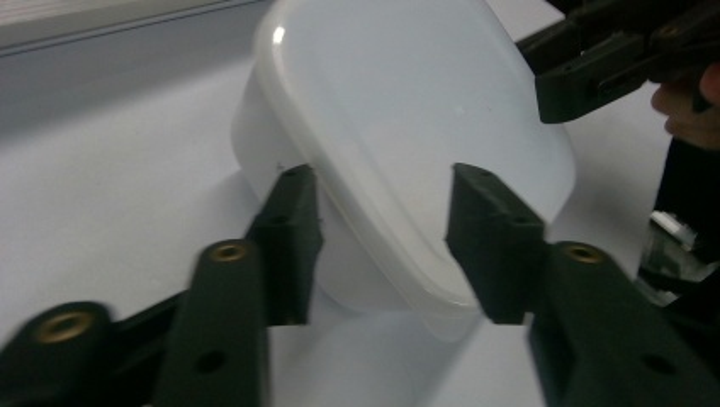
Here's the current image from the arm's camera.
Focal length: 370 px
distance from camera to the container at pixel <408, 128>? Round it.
around 12 cm

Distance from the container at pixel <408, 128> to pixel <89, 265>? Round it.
around 12 cm

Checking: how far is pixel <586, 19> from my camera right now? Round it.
around 18 cm

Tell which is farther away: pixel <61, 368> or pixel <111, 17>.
pixel <111, 17>

